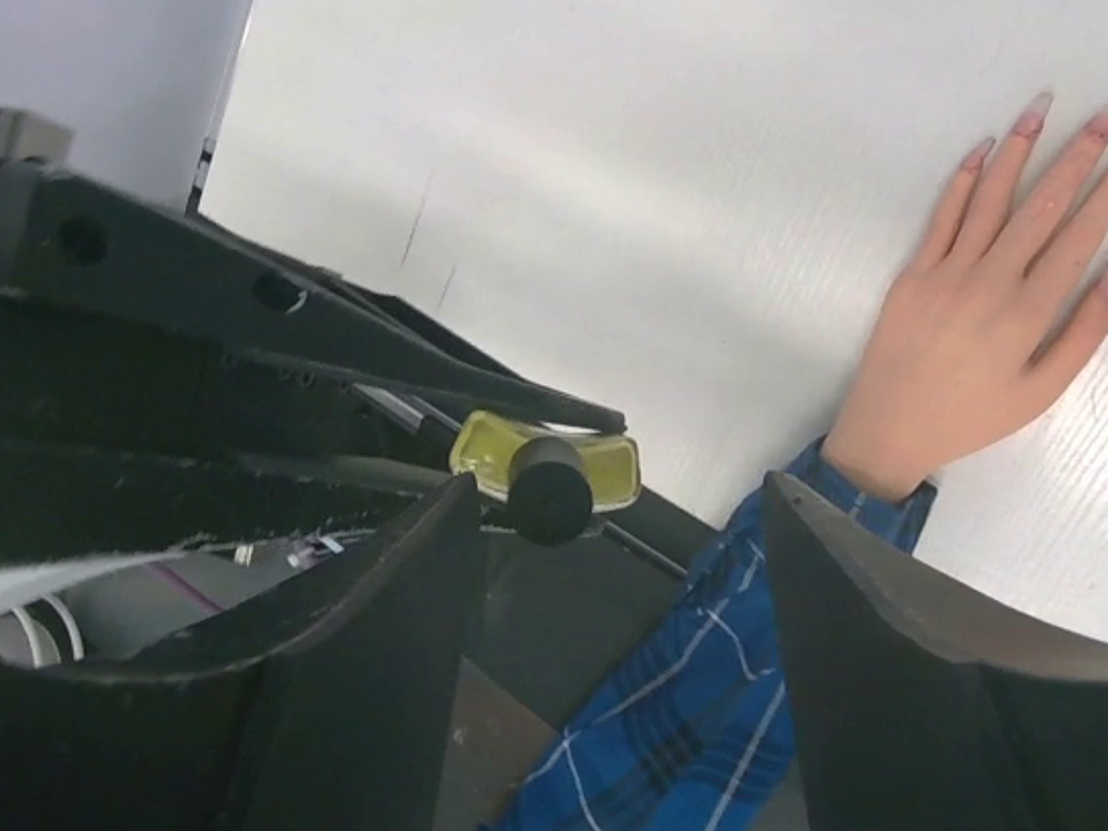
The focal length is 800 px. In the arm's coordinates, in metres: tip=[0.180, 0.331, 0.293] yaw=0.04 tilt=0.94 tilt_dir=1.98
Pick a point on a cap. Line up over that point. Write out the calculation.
Cap: at (551, 491)
Going straight down, the gripper lands at: (856, 418)
Error right in the image ≈ -0.018 m
Error up in the image ≈ -0.002 m
Image right, in the arm's axes = (cos(yaw), sin(yaw)) = (cos(0.04), sin(0.04)) = (0.999, 0.040)
Image up, in the arm's axes = (-sin(yaw), cos(yaw)) = (-0.040, 0.999)
Move = error right × image right + error up × image up = -0.018 × (0.999, 0.040) + (-0.002) × (-0.040, 0.999) = (-0.018, -0.003) m
Target = tip + move = (0.180, 0.331) + (-0.018, -0.003) = (0.162, 0.328) m
Distance to move = √((-0.018)² + (-0.003)²) = 0.018 m
Lined up already (within 0.02 m)? 0.018 < 0.02, so yes
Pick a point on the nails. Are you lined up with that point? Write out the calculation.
Nails: at (1035, 109)
Going straight down, the gripper lands at: (856, 418)
Error right in the image ≈ 0.075 m
Error up in the image ≈ 0.140 m
Image right, in the arm's axes = (cos(yaw), sin(yaw)) = (cos(0.04), sin(0.04)) = (0.999, 0.040)
Image up, in the arm's axes = (-sin(yaw), cos(yaw)) = (-0.040, 0.999)
Move = error right × image right + error up × image up = 0.075 × (0.999, 0.040) + 0.140 × (-0.040, 0.999) = (0.069, 0.143) m
Target = tip + move = (0.180, 0.331) + (0.069, 0.143) = (0.249, 0.474) m
Distance to move = √(0.069² + 0.143²) = 0.159 m
Lined up (within 0.02 m)? 0.159 ≥ 0.02, so no
